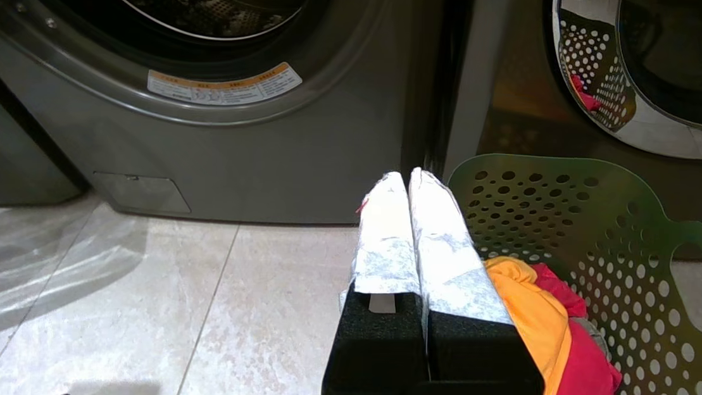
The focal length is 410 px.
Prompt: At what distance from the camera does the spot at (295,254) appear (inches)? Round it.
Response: 33 in.

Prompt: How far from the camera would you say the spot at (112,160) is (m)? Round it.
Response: 0.76 m.

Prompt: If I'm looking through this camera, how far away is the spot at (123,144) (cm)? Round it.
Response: 72 cm.

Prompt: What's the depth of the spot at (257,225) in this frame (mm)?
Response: 888 mm.

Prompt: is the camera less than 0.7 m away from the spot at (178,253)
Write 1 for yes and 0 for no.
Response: 0

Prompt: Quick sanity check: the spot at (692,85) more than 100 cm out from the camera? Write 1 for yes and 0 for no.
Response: 0

